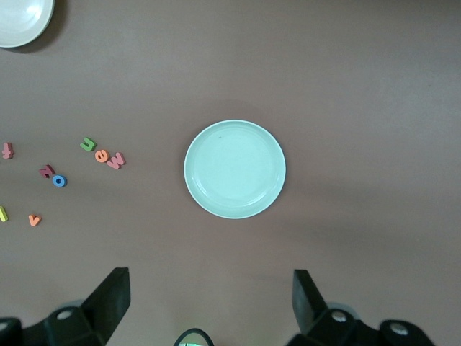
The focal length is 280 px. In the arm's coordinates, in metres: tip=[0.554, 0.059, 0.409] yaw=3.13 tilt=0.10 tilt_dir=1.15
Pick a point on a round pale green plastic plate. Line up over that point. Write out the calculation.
Round pale green plastic plate: pixel (234, 163)
Spot straight below the gripper: (232, 162)
Error right in the picture ≈ 0.003 m
Error up in the picture ≈ -0.004 m
Picture right, in the arm's axes = (cos(yaw), sin(yaw)) = (cos(3.13), sin(3.13)) = (-1.000, 0.012)
Picture up, in the arm's axes = (-sin(yaw), cos(yaw)) = (-0.012, -1.000)
Move = error right * picture right + error up * picture up = 0.003 * (-1.000, 0.012) + (-0.004) * (-0.012, -1.000) = (-0.003, 0.004) m
Goal = tip + move = (0.554, 0.059) + (-0.003, 0.004) = (0.551, 0.063) m
Length of the move = sqrt((-0.003)^2 + 0.004^2) = 0.005 m
Lined up already (within 0.02 m)? 0.005 < 0.02, so yes
